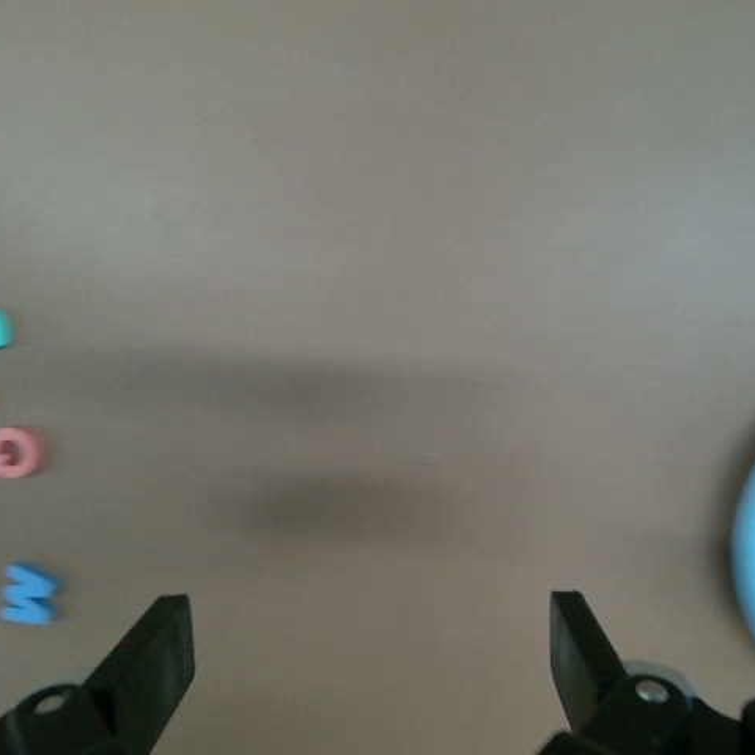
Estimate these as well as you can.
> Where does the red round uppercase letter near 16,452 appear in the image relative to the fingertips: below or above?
Above.
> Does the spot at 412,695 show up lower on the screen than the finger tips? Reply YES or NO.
YES.
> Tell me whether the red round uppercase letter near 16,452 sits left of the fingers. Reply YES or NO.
YES.
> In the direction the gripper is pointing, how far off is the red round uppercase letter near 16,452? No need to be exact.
About 22 cm.
